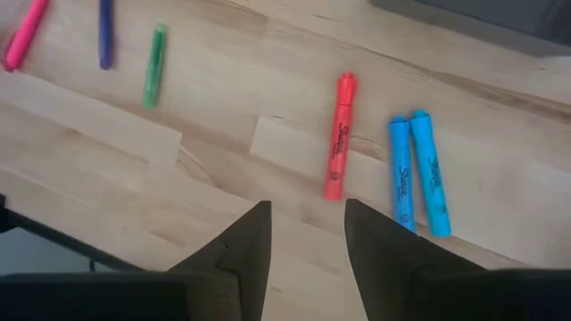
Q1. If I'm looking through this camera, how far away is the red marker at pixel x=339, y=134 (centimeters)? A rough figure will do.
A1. 27

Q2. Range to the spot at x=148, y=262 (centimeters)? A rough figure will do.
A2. 37

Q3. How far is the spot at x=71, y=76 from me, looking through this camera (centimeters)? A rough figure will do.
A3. 33

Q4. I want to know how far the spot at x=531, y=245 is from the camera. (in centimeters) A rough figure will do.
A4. 27

